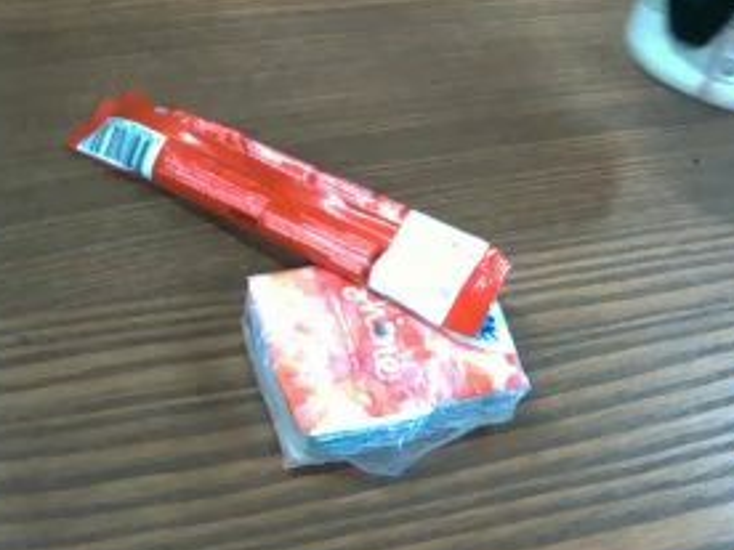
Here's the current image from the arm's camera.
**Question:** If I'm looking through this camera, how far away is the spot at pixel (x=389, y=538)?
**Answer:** approximately 0.25 metres

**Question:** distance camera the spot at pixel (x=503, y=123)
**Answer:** approximately 0.33 metres

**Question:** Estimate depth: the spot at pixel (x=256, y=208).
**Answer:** approximately 0.26 metres

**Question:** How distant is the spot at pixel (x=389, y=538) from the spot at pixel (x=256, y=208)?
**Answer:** approximately 0.10 metres

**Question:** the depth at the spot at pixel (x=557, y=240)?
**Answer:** approximately 0.31 metres

